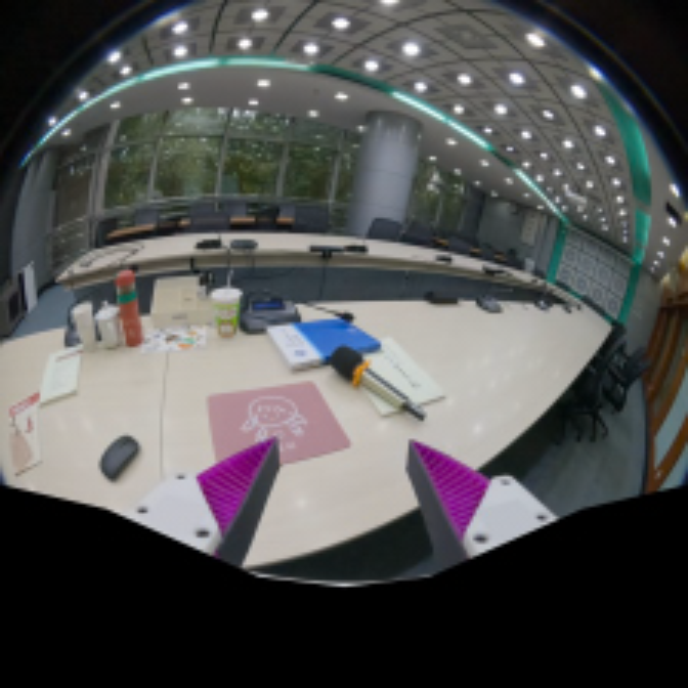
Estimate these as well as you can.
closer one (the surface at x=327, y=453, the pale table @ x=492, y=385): surface at x=327, y=453
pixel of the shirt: Shirt not visible.
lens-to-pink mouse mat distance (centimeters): 53.0
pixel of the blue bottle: Not in this picture.
